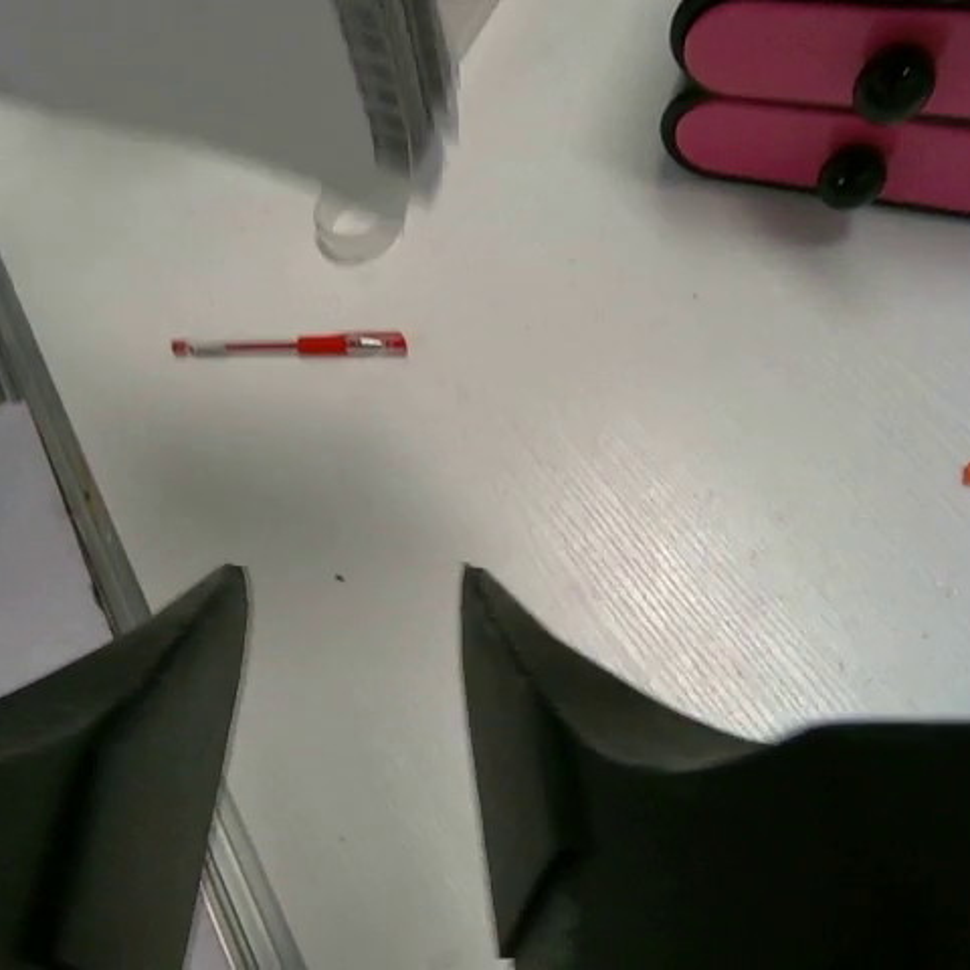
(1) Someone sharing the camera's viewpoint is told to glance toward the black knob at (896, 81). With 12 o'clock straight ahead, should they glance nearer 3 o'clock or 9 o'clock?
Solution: 3 o'clock
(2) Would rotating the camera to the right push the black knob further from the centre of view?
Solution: no
